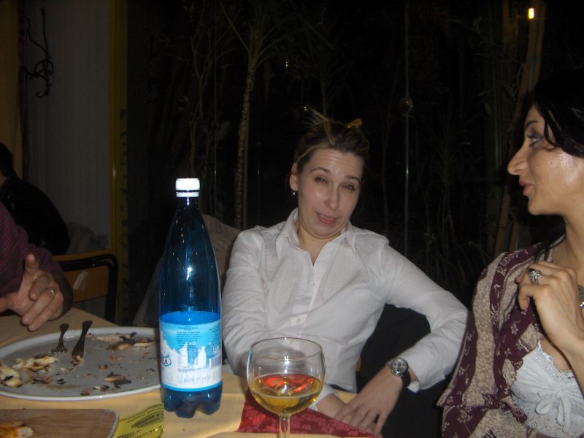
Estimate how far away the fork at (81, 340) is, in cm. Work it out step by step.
Opposite edges: (87, 320), (76, 359)
Real span ≈ 7.0 cm
Span in pixels = √((87 - 76)² + (359 - 320)²) = 41 px
Focal length ≈ 590 px
Distance = focal length · real span / span in pixels = 590 · 7.0 / 41 = 100.7 cm
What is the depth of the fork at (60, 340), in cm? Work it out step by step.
Opposite edges: (66, 323), (59, 352)
Real span ≈ 5.4 cm
Span in pixels = √((66 - 59)² + (352 - 323)²) = 30 px
Distance = focal length · real span / span in pixels = 590 · 5.4 / 30 = 106.2 cm
